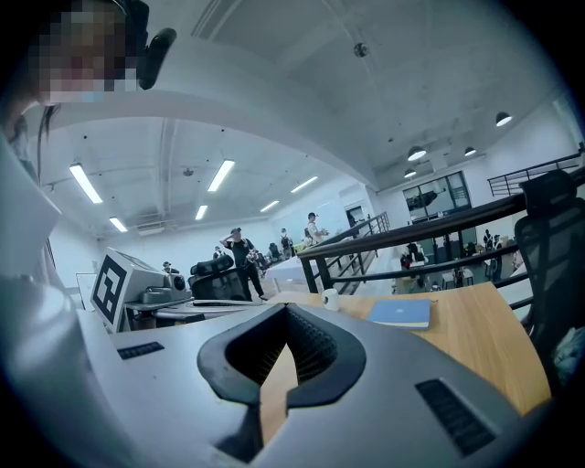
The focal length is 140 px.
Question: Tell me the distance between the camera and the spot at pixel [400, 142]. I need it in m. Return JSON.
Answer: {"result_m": 3.3}

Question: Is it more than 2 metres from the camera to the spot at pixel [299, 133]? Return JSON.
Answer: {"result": false}

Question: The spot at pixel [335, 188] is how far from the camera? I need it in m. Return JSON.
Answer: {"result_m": 5.0}

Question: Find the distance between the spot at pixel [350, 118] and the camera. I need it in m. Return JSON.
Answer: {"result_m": 2.4}

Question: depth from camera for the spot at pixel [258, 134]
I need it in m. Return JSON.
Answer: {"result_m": 1.1}

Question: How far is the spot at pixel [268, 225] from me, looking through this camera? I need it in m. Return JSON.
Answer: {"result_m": 6.2}

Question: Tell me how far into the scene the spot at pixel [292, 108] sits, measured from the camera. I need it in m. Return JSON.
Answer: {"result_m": 1.4}

